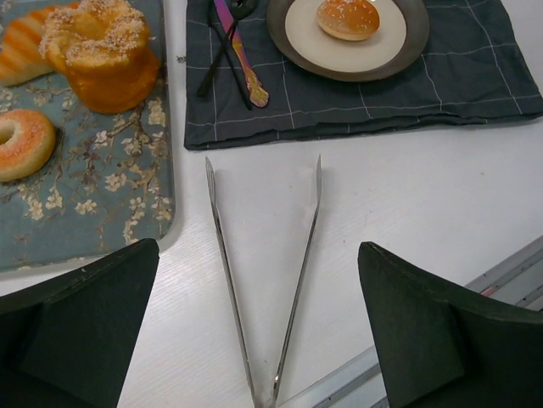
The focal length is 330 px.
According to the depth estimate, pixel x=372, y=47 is 448 mm from the camera.
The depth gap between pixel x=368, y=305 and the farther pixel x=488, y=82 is 298 mm.
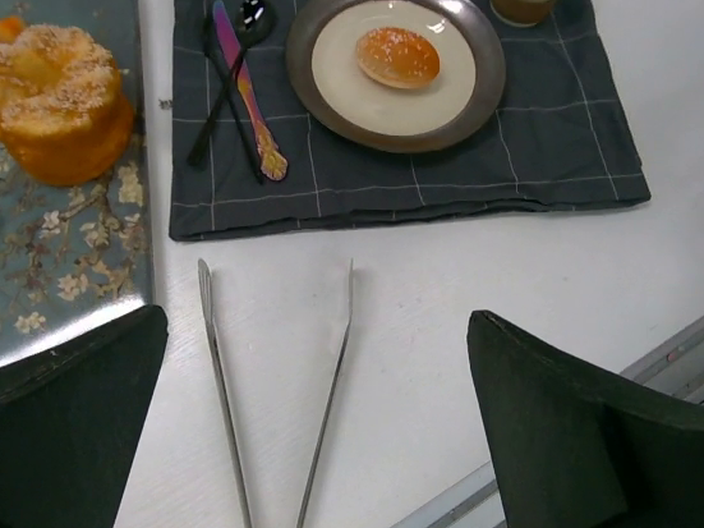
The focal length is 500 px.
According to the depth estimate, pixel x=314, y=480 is 400 mm from the camera.
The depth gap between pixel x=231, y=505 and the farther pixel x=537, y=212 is 100 mm.
